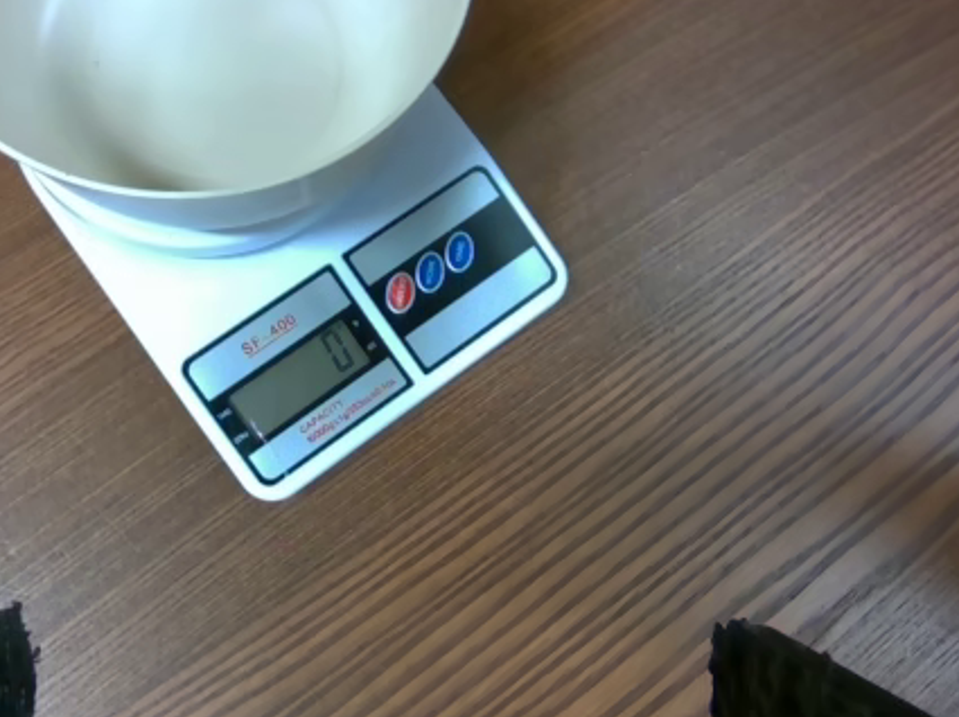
Q1. Where does the scale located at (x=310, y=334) sit laterally compared with the fingertips?
A1. Left: 1.2 inches.

Q2. how far forward must the claw go to be level with the scale
A2. Around 7.2 inches.

